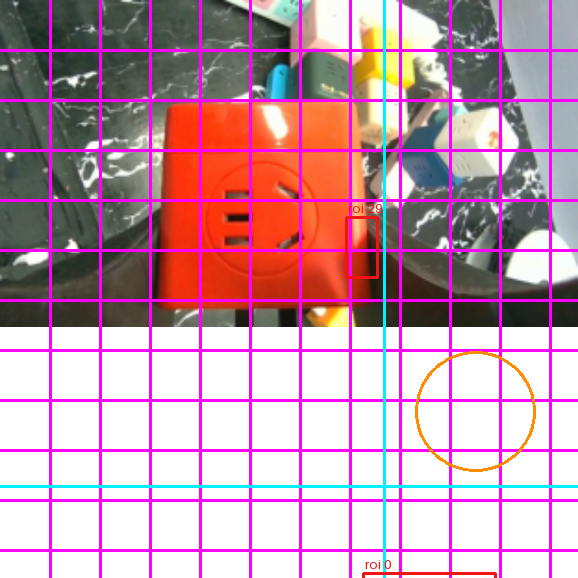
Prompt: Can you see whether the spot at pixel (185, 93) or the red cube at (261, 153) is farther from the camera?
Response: The spot at pixel (185, 93) is the more distant one.

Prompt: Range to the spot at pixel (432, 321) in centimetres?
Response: Approximately 6.6 cm.

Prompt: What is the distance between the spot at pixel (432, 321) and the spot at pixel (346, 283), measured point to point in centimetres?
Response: Approximately 3.8 cm.

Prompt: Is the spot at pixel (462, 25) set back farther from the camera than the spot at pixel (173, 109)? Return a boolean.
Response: true

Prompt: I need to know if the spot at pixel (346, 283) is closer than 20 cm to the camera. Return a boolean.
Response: true

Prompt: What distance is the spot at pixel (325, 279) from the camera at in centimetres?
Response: It's about 10.2 cm away.

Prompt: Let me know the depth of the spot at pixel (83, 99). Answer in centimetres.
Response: About 33.5 cm from the camera.

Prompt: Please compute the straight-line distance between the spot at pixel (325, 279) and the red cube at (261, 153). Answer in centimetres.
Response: I'd say 3.9 cm.

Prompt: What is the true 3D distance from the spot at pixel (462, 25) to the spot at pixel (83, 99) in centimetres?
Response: Roughly 58.1 cm.

